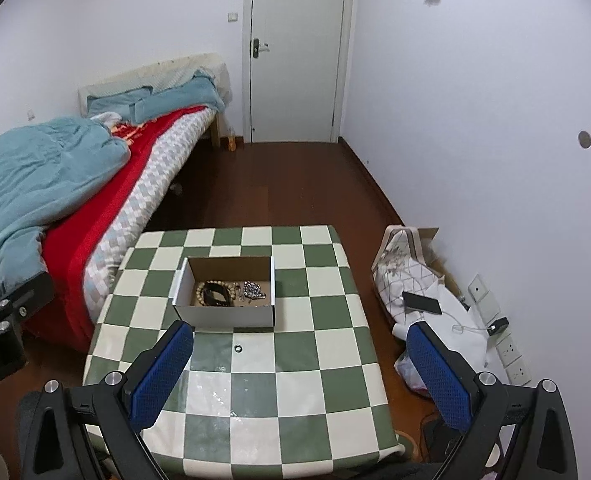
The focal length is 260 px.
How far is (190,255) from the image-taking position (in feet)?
1.983

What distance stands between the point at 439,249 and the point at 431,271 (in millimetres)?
129

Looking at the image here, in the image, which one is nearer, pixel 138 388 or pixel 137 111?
pixel 138 388

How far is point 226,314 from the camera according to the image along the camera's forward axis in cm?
43.1

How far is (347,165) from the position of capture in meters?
2.115

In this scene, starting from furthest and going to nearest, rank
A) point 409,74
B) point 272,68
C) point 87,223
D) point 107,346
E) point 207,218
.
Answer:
point 272,68, point 207,218, point 409,74, point 87,223, point 107,346

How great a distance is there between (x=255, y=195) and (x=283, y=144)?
100.2cm

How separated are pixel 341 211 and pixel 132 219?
118.7cm

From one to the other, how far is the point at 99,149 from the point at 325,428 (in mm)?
1176

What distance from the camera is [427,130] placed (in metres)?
1.045

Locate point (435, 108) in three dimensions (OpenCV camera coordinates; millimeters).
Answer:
(636, -613, 947)

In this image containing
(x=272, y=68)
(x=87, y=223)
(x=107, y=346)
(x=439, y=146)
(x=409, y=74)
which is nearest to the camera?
(x=107, y=346)

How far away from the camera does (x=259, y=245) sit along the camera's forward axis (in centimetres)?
64.2

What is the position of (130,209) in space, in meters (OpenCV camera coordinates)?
(-0.554, -0.108, 0.733)

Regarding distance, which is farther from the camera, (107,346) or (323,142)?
(323,142)

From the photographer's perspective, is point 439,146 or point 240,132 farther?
point 240,132

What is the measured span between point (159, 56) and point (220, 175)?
140.5cm

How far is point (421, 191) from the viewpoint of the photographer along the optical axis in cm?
116.5

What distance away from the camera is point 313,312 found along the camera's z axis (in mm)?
500

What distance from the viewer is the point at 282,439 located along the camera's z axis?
31.0 cm

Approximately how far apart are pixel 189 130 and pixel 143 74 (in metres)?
1.238

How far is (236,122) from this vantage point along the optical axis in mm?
2273

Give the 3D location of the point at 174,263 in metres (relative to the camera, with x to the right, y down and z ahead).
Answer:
(-0.297, 0.056, 0.581)
